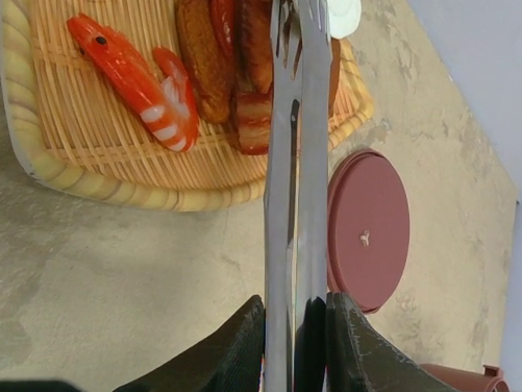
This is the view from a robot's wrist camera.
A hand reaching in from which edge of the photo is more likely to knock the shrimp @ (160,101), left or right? left
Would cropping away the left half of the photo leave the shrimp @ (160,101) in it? no
